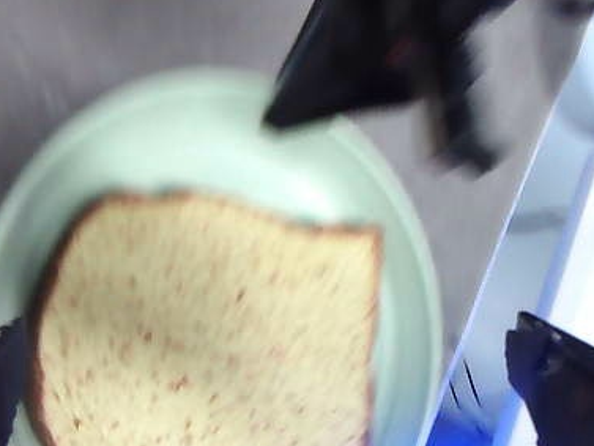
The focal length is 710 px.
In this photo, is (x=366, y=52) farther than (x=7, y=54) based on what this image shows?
No

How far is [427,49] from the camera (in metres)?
0.22

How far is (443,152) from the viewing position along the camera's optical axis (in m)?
0.23

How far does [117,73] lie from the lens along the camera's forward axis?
454 mm

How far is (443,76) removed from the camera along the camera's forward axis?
222mm

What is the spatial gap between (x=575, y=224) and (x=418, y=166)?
0.386 feet

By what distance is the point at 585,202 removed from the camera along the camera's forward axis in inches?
19.84

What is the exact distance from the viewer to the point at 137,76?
0.46 meters

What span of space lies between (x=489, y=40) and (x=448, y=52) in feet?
1.08

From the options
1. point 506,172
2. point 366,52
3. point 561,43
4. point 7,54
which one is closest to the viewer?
point 366,52

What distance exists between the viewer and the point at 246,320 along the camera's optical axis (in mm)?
288

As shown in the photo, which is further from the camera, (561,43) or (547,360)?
(561,43)

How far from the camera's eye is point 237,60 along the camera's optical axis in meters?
0.48

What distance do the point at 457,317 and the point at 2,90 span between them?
1.038ft

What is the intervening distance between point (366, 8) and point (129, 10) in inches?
10.68

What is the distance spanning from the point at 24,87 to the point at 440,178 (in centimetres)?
27.5

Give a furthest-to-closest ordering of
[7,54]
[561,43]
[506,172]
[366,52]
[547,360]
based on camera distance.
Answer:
1. [561,43]
2. [506,172]
3. [7,54]
4. [366,52]
5. [547,360]

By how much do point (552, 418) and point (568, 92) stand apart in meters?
0.47

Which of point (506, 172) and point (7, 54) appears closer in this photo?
point (7, 54)

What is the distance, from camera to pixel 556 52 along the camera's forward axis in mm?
535

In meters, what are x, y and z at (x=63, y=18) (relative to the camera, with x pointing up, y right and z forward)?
(0.133, -0.151, 0.456)

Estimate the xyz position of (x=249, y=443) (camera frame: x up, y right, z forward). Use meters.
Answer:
(-0.087, -0.019, 0.285)

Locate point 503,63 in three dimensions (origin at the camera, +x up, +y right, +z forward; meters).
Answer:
(0.116, 0.150, 0.522)
